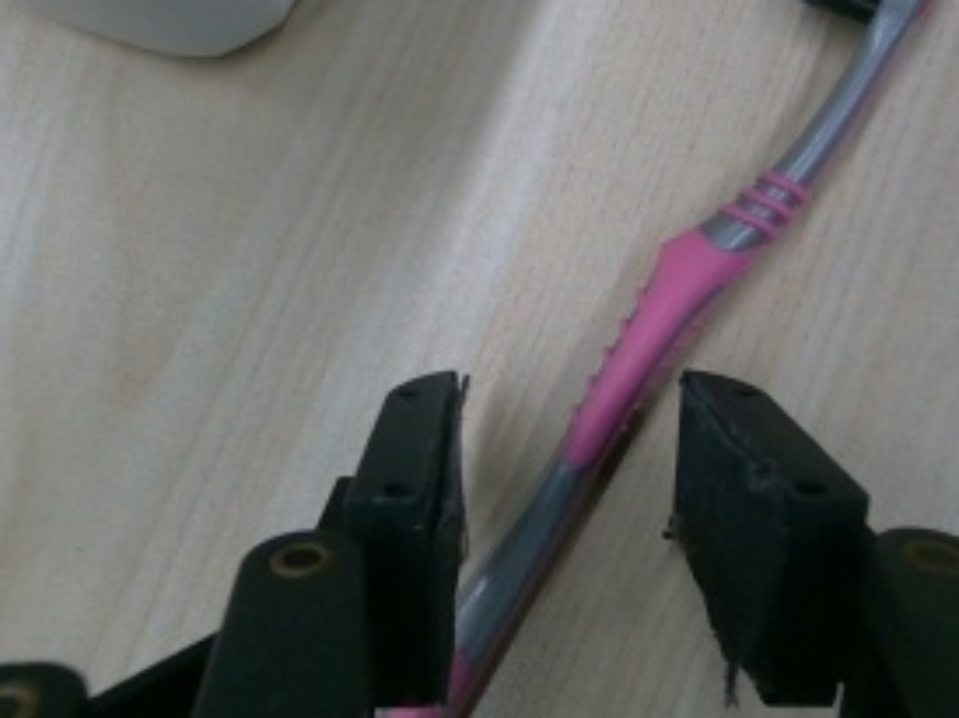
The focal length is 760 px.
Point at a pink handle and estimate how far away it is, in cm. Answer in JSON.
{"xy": [698, 264], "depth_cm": 11.4}
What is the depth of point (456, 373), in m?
0.123
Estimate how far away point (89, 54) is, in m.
0.137
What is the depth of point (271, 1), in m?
0.123
